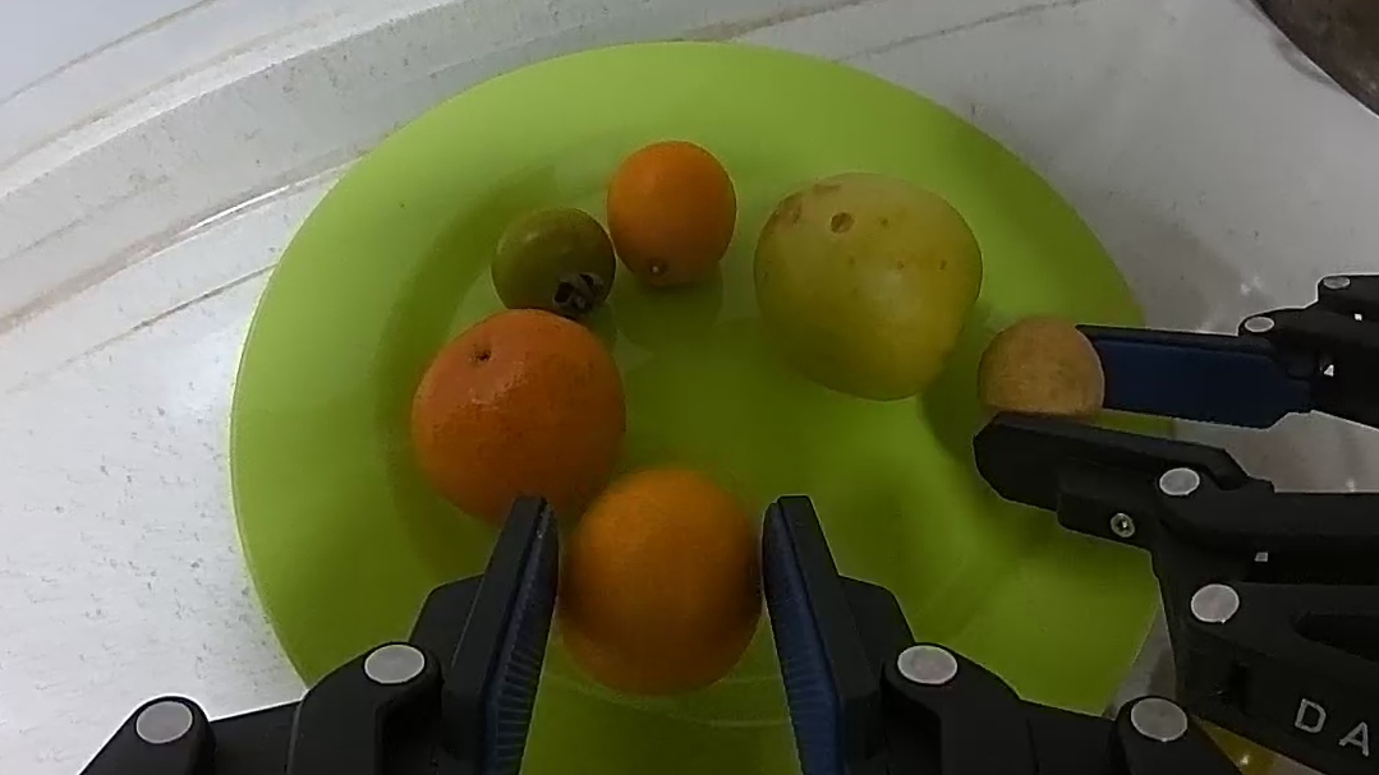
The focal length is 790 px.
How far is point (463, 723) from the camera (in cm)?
7.2
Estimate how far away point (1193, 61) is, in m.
0.300
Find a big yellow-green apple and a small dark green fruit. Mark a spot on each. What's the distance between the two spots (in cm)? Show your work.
Big yellow-green apple: at (868, 284), depth ~ 15.1 cm
Small dark green fruit: at (555, 261), depth ~ 17.2 cm
Difference across the image ~ 6.4 cm
Depth difference = 17.2 - 15.1 = 2.1 cm
Straight-line distance = sqrt(difference across the image**2 + depth difference**2) = sqrt(6.4**2 + 2.1**2) = 6.7 cm
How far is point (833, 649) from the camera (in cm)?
8.2
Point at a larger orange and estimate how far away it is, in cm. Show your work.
Position in the image: (519, 414)
Opposite edges: (409, 416), (625, 416)
Span in the image = 625 - 409 = 216 px
Real span ~ 4.2 cm
Depth = focal length * real span / span in the image = 790 * 4.2 / 216 = 15.4 cm
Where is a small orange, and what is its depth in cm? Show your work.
Position in the image: (670, 213)
Opposite edges: (670, 141), (670, 289)
Span in the image = 289 - 141 = 148 px
Real span ~ 3.6 cm
Depth = focal length * real span / span in the image = 790 * 3.6 / 148 = 19.2 cm
